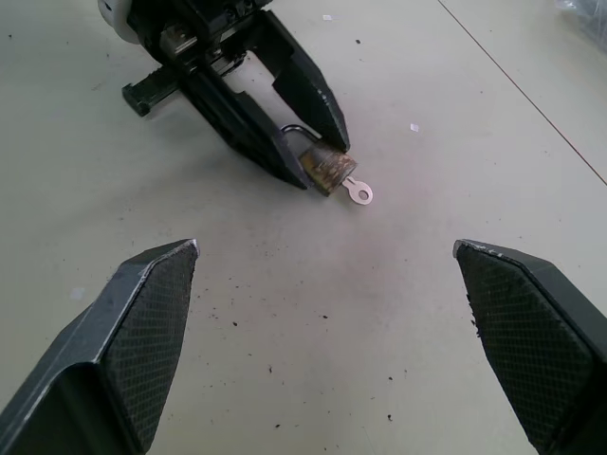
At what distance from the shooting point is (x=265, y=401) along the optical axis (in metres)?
0.141

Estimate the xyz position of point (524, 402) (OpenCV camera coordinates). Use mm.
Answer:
(44, 34, 72)

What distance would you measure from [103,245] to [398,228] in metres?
0.138

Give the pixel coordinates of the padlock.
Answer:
[327,170]

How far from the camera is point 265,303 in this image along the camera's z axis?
16.1cm

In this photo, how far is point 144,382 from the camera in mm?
67

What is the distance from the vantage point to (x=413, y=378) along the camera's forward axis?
0.518ft

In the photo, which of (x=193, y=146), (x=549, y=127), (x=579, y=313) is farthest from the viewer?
(x=549, y=127)

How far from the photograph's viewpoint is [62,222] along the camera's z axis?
0.516ft

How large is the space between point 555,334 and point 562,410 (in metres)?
0.013

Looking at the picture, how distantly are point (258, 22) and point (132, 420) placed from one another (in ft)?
0.558

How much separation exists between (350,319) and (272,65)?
13.0 centimetres

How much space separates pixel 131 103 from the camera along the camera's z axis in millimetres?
180

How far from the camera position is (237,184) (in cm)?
18.3

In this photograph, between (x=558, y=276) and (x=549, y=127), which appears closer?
(x=558, y=276)

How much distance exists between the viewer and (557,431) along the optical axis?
2.51 inches

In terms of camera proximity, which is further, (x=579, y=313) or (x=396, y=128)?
(x=396, y=128)

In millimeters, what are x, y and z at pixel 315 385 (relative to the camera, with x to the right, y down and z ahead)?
(7, 64, 150)
